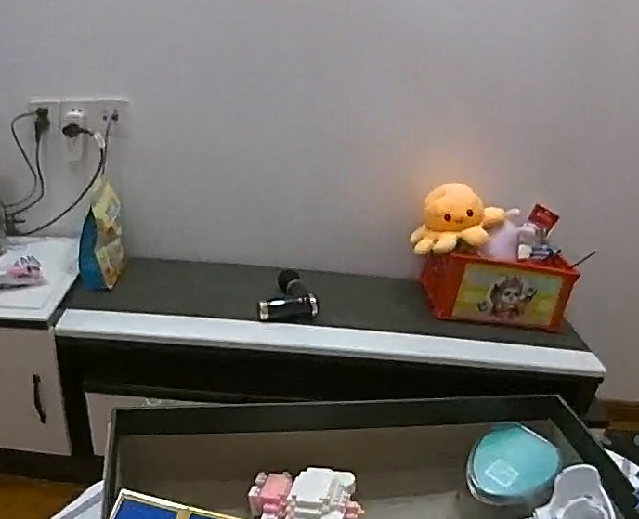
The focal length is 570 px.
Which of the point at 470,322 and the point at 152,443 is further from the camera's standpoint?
the point at 470,322

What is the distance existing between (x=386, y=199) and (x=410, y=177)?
0.076m

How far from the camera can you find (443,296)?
4.095 ft

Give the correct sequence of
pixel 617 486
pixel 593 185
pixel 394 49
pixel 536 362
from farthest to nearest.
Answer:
1. pixel 593 185
2. pixel 394 49
3. pixel 536 362
4. pixel 617 486

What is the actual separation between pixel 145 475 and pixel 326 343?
0.798 meters

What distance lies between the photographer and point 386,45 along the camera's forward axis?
1.228 meters

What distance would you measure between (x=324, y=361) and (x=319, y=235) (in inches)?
15.74

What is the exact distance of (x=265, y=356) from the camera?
1.062 metres

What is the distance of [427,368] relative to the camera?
43.42 inches

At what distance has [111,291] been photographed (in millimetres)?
1169

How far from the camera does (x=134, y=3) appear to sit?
1.142 meters

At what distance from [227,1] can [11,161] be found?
62.0 centimetres

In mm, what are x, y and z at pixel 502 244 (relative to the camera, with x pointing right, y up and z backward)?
(398, 43, -1218)

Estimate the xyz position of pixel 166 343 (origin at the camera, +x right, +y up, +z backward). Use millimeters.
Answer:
(-286, -153, -1037)

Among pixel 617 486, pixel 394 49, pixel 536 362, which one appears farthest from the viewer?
pixel 394 49

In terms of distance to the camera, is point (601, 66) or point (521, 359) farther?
point (601, 66)

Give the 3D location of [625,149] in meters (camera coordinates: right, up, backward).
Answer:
(0.801, 0.324, -1.350)

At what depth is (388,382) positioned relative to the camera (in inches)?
43.80

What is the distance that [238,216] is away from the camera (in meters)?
1.348

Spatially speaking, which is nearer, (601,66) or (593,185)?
(601,66)

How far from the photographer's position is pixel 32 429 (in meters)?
1.086

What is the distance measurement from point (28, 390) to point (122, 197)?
502mm

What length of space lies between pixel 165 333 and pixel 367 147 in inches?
24.62
